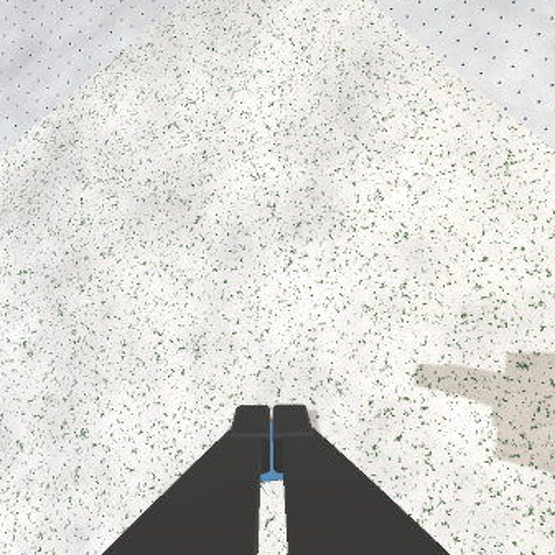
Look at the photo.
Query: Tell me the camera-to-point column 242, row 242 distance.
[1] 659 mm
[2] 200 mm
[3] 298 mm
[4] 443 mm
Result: 3
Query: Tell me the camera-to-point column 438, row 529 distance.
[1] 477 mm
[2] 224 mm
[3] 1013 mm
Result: 2
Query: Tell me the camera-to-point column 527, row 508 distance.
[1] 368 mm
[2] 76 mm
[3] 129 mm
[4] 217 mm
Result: 4
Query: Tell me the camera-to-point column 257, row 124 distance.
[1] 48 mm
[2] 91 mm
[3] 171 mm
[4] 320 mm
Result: 4
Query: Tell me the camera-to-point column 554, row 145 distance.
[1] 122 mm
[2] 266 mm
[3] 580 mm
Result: 2
